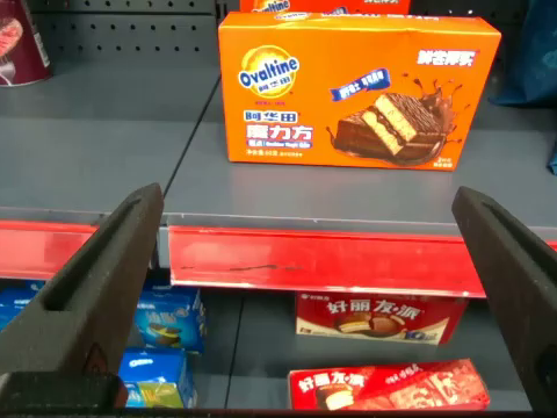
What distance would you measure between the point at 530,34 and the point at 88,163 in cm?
42.4

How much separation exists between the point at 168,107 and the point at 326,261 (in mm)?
230

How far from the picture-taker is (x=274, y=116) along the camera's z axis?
264mm

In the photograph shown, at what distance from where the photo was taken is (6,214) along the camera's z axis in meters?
0.258

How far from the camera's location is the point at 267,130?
0.271m

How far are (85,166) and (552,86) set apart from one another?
42.2 centimetres

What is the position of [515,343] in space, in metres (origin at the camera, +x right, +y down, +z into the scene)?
(0.057, 0.032, 0.090)

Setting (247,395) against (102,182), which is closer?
(102,182)

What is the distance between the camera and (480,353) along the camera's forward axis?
0.589m

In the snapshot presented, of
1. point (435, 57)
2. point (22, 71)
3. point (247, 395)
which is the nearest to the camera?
point (435, 57)

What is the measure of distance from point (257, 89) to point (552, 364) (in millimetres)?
218

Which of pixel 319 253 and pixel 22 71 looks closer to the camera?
pixel 319 253

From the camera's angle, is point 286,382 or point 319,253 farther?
point 286,382

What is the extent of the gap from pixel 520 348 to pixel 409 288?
16.1 centimetres

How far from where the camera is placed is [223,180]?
0.278 metres

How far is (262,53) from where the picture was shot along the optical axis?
0.236 metres

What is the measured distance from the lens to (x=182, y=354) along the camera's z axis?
472 mm

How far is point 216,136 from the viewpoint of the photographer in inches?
12.88

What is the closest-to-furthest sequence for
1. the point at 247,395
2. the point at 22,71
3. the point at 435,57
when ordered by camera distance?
the point at 435,57
the point at 22,71
the point at 247,395

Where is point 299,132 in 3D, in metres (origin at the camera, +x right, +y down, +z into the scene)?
(0.016, -0.054, 0.271)

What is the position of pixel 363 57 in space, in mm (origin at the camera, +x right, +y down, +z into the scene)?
(53, -94, 236)

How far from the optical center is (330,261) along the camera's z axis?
243mm

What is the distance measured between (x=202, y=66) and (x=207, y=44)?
28mm
